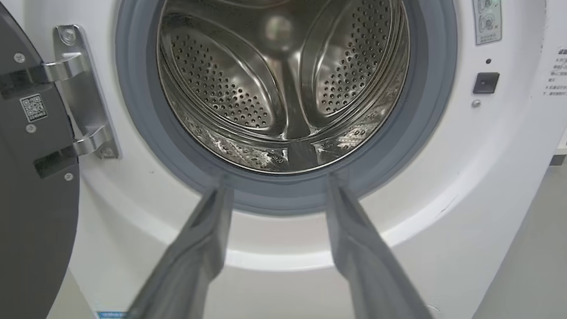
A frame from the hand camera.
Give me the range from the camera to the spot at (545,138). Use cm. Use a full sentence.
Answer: The spot at (545,138) is at a depth of 34.2 cm.
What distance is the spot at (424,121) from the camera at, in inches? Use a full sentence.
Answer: The range from the camera to the spot at (424,121) is 13.8 in.
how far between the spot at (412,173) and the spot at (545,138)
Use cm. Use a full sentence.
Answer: The spot at (412,173) and the spot at (545,138) sit about 14.4 cm from each other.
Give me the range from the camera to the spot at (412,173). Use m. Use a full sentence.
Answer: The spot at (412,173) has a depth from the camera of 0.386 m.
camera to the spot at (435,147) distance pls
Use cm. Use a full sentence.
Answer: The z-distance from the camera to the spot at (435,147) is 36.9 cm.
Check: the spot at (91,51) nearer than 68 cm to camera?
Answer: Yes
